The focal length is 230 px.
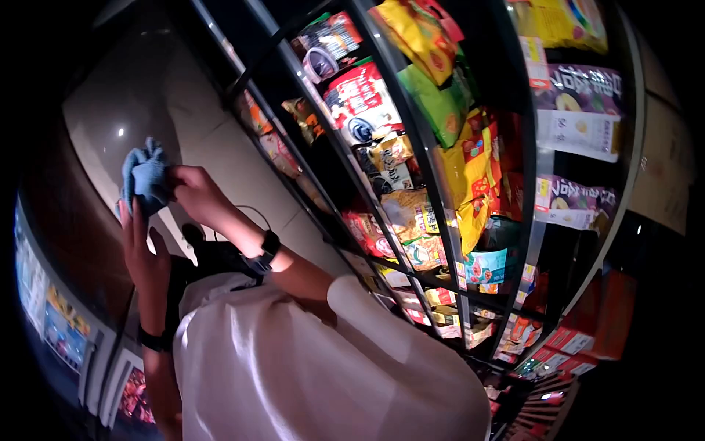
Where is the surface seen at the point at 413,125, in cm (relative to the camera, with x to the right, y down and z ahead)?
(12.8, -26.2, 47.9)

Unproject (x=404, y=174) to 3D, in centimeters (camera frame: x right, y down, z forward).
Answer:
(15.4, -21.4, 75.6)

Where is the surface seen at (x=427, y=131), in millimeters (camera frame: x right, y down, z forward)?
(160, -249, 480)

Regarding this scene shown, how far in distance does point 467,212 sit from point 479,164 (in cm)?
18.9

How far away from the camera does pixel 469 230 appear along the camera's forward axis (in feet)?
2.41

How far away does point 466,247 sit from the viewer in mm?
794

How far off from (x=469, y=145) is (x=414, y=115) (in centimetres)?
17.3

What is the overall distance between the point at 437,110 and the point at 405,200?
0.40m

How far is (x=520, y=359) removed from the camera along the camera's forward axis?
117.7 cm

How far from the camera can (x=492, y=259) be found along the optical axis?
786 millimetres

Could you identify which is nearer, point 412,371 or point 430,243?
point 412,371

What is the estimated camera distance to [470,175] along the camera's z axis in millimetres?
579

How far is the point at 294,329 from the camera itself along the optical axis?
25.0 cm

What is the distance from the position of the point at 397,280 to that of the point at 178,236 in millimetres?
1458

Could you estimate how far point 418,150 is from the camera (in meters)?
0.52

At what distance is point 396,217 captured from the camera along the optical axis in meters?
0.88

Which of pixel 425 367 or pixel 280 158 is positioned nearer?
pixel 425 367

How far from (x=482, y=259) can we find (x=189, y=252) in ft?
4.50

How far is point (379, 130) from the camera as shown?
2.094 feet

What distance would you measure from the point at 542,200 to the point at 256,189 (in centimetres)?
121.4
